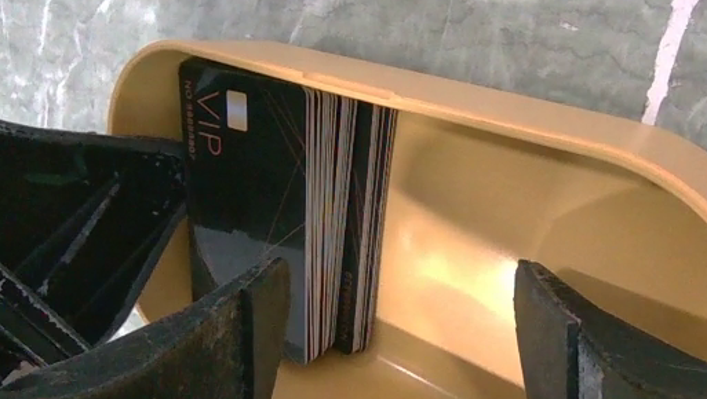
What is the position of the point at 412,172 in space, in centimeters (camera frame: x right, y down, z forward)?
(1.8, -0.8, 17.3)

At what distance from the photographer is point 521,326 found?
0.444 feet

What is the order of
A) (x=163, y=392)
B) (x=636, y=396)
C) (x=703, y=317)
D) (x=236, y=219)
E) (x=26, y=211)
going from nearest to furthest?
(x=636, y=396)
(x=163, y=392)
(x=703, y=317)
(x=26, y=211)
(x=236, y=219)

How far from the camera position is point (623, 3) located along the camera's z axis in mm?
130

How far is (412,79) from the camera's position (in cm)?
15.5

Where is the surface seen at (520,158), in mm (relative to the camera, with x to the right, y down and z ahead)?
(43, -11, 151)

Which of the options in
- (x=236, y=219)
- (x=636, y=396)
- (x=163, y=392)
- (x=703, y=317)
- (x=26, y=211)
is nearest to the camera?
(x=636, y=396)

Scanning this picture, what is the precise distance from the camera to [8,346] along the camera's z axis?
5.91 inches

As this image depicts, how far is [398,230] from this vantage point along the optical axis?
18.1 centimetres

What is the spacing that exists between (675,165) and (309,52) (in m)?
0.12

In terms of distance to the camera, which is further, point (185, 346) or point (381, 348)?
point (381, 348)

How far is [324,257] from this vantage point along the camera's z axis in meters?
0.18

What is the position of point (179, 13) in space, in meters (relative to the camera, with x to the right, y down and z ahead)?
(-0.064, -0.070, 0.231)

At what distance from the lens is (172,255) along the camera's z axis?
212 mm

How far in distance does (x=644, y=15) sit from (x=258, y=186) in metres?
0.11

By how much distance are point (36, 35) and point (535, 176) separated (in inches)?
10.19

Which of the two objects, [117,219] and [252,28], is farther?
[252,28]

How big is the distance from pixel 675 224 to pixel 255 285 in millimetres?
97

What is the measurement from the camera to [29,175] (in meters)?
0.16

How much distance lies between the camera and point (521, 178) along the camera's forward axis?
152 mm

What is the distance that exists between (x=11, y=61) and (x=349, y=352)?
0.25 metres

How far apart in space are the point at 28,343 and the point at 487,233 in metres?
0.12

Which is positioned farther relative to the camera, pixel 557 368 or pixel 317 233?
pixel 317 233
